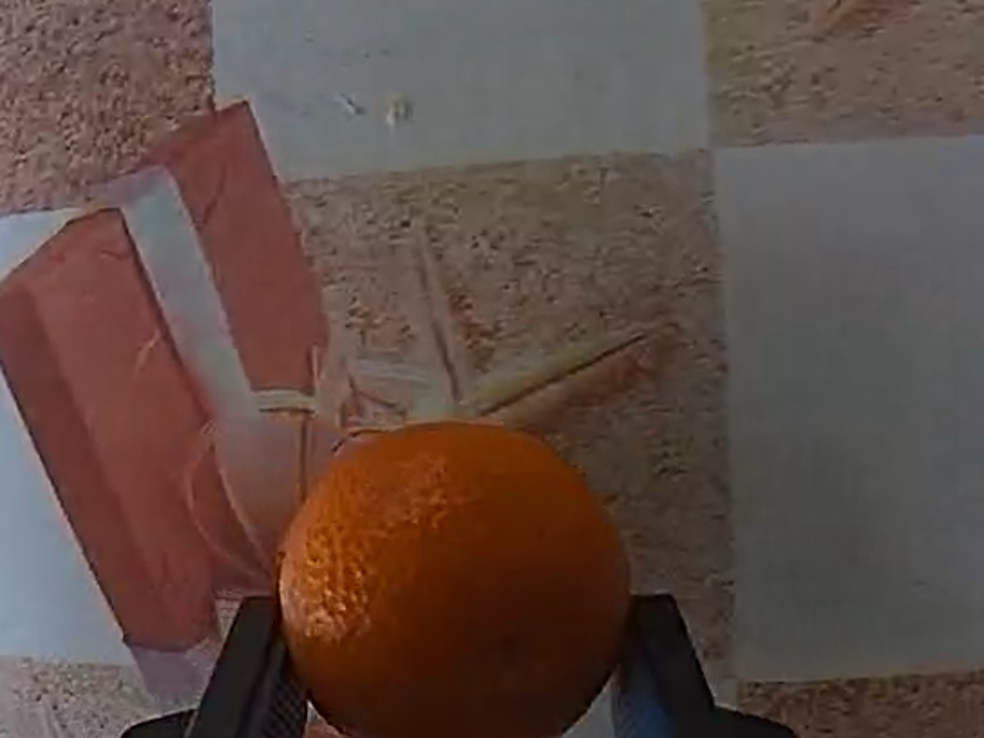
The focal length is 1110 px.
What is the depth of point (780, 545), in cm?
15.1
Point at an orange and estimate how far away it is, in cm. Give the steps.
Position in the image: (451, 586)
Endpoints: (281, 596), (628, 596)
Span in pixels = 628 - 281 = 347 px
Physical span ≈ 3.5 cm
Depth = focal length · physical span / span in pixels = 1110 · 3.5 / 347 = 11.2 cm
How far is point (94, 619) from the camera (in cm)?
17.6
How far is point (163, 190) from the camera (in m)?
0.168
